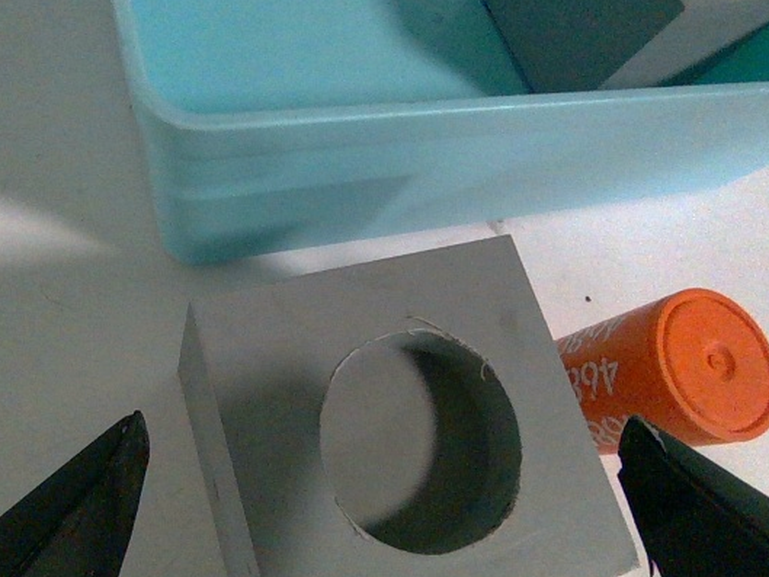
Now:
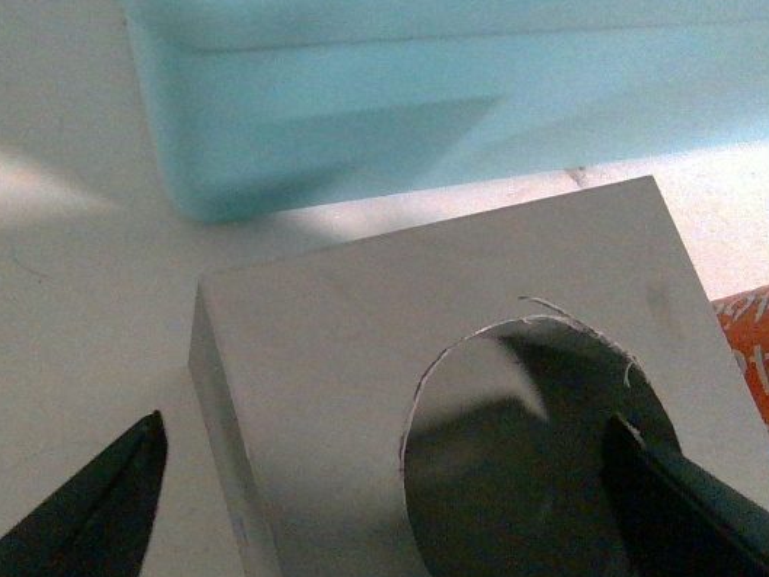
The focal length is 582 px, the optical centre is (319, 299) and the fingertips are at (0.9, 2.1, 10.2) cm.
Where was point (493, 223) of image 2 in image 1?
[391, 269]
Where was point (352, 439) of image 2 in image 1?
[286, 411]
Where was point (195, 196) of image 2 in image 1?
[186, 246]
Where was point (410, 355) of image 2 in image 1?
[329, 354]
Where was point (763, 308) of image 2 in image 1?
[610, 331]
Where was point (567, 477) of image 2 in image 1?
[442, 444]
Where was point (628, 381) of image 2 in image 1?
[483, 376]
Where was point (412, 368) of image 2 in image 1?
[329, 363]
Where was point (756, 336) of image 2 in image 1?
[604, 351]
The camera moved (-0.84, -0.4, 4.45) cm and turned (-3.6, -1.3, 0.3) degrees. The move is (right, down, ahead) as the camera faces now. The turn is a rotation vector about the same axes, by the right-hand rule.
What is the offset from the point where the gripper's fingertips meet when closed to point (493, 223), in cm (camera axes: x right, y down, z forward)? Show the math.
In image 1: (391, 269)
Lens distortion: small
With the camera's turn undone = (391, 269) rotated by (3.6, 1.3, -0.3) degrees = (405, 232)
Shift in x = 405 - 493 = -88 px
Pixels from centre = 405 - 319 = 86 px
Depth = (focal length · move right - pixels from centre · move ahead) / shift = (582 · (-0.84) - 86 · 4.45) / (-88) = (-488.88 - 382.7) / (-88) = -871.58 / (-88) = 9.9 cm
Right of the camera = (x - centre x) · depth / focal length = (493 - 319) · 9.9 / 582 = 3.0 cm
Down from the camera = (y - centre y) · depth / focal length = (223 - 299) · 9.9 / 582 = -1.3 cm
Offset = (right, down, depth) - fingertips = (3.0, -1.3, 9.9) - (0.9, 2.1, 10.2) = (2.1, -3.4, -0.3) cm
Would closing now pinch that exact spot? no
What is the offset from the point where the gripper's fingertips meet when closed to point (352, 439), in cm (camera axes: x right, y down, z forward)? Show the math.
In image 1: (286, 411)
Lens distortion: small
With the camera's turn undone = (286, 411) rotated by (3.6, 1.3, -0.3) degrees = (300, 374)
Shift in y = 374 - 439 = -65 px
Pixels from centre = 374 - 299 = 75 px
Depth = (focal length · move down - pixels from centre · move ahead) / shift = (582 · (-0.4) - 75 · 4.45) / (-65) = (-232.8 - 333.75) / (-65) = -566.55 / (-65) = 8.7 cm
Right of the camera = (x - centre x) · depth / focal length = (352 - 319) · 8.7 / 582 = 0.5 cm
Down from the camera = (y - centre y) · depth / focal length = (439 - 299) · 8.7 / 582 = 2.1 cm
Offset = (right, down, depth) - fingertips = (0.5, 2.1, 8.7) - (0.9, 2.1, 10.2) = (-0.4, 0.0, -1.5) cm
Would closing now pinch that exact spot? yes
